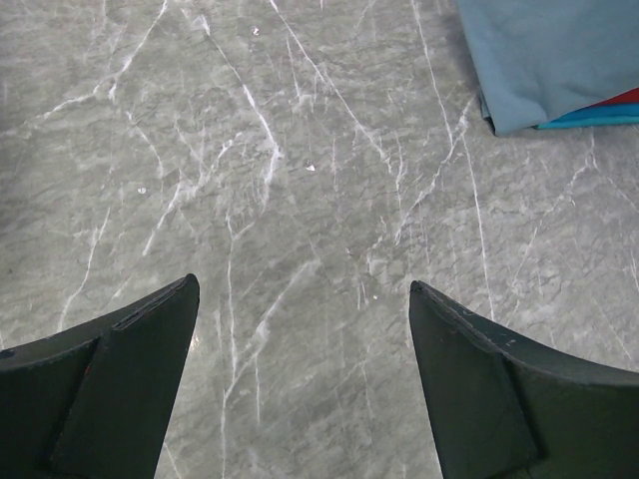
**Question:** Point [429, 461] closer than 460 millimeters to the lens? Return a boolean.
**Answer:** true

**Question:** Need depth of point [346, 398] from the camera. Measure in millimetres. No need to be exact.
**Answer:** 364

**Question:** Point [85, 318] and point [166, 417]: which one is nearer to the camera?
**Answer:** point [166, 417]

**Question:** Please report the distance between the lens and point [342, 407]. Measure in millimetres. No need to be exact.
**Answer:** 361

